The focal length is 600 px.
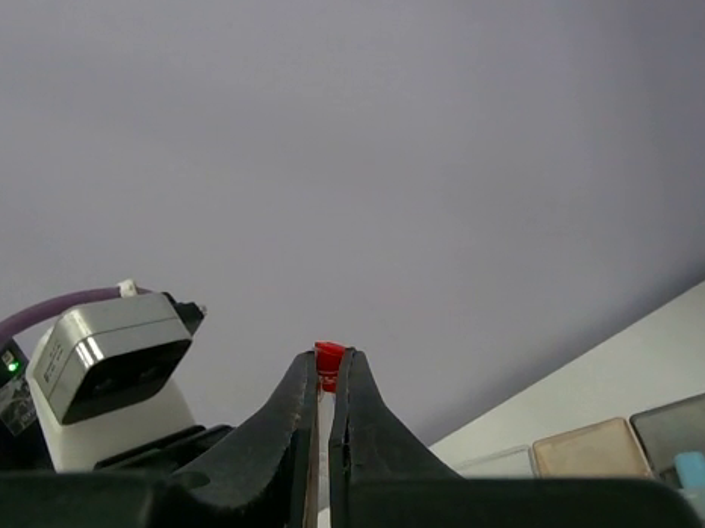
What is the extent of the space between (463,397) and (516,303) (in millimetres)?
124

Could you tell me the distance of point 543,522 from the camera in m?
0.031

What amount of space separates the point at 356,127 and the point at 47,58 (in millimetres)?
266

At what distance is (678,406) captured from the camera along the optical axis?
471 millimetres

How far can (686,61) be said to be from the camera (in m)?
0.619

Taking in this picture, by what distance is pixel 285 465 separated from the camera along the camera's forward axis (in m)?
0.079

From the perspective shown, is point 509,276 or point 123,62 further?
point 509,276

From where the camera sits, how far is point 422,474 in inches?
2.90

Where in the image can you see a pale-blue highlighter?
[692, 468]

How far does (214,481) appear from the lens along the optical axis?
0.072 m

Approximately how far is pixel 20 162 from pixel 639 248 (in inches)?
24.93

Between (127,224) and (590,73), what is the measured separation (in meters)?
0.472

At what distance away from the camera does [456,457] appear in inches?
24.64

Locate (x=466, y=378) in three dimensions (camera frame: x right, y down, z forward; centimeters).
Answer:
(13.0, 13.1, 67.8)

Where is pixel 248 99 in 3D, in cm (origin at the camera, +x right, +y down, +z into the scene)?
(-9.3, -14.7, 54.1)

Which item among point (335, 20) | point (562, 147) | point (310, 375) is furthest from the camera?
point (562, 147)

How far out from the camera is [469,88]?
58.1cm

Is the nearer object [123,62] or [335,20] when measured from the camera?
[123,62]
